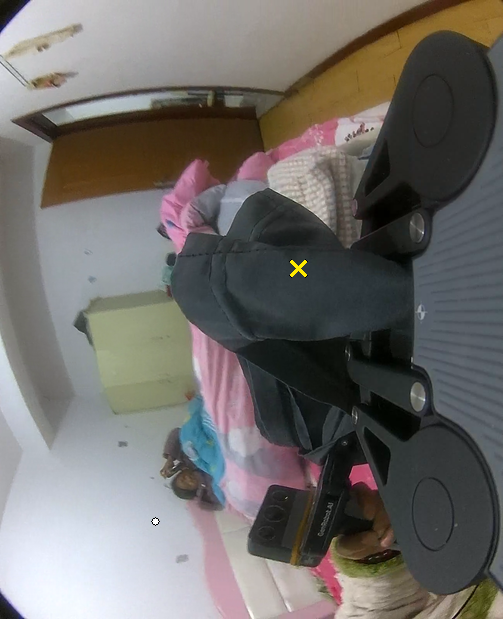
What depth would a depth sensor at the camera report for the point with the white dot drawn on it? 1.4 meters
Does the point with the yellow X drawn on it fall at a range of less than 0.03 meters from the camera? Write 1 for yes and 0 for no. 0
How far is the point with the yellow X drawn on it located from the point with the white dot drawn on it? 2.1 meters
